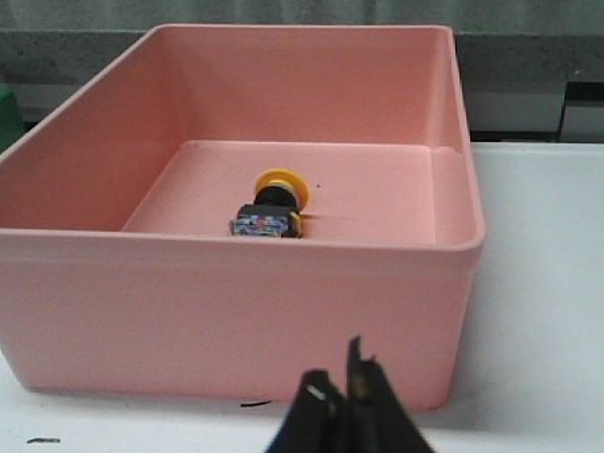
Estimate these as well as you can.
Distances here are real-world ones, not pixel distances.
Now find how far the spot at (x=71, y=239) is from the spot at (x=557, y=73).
417mm

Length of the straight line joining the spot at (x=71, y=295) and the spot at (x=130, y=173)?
Straight line: 200mm.

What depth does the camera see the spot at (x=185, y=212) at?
Looks like 484mm.

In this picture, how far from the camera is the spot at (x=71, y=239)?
276mm from the camera.

